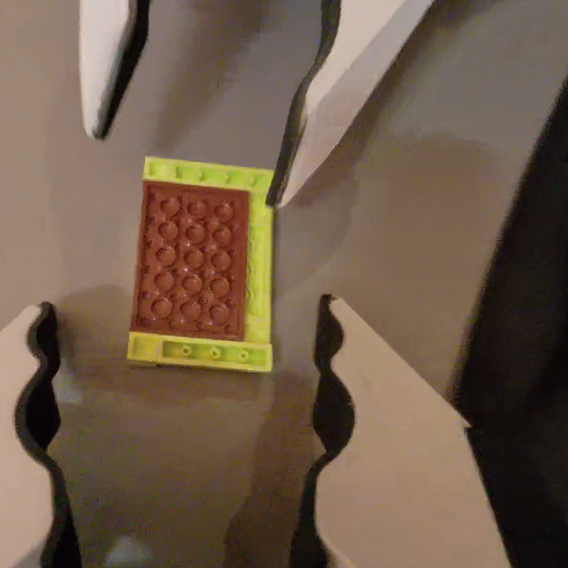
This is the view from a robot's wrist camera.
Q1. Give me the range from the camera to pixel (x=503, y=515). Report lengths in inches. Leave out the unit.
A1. 3.1

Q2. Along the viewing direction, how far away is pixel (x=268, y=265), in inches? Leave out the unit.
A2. 6.5

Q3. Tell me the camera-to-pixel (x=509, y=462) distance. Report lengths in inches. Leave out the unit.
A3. 3.5

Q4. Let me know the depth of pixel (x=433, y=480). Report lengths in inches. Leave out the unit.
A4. 3.3

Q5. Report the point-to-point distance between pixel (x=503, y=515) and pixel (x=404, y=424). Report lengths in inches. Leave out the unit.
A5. 0.8

